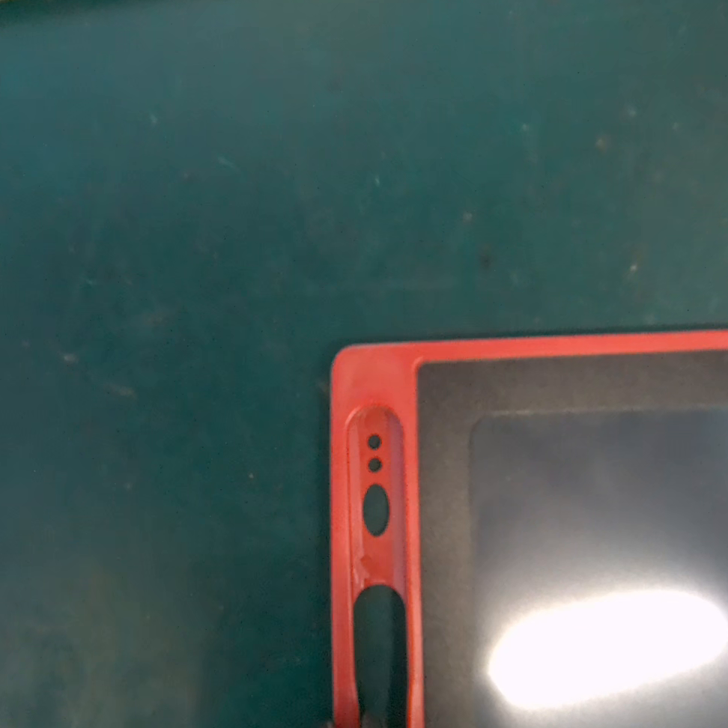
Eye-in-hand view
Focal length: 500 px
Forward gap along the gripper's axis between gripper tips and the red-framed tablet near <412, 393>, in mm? around 19 millimeters
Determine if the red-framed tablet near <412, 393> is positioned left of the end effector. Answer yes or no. no
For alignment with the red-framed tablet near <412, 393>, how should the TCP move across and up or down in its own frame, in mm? right 11 millimeters / up 55 millimeters
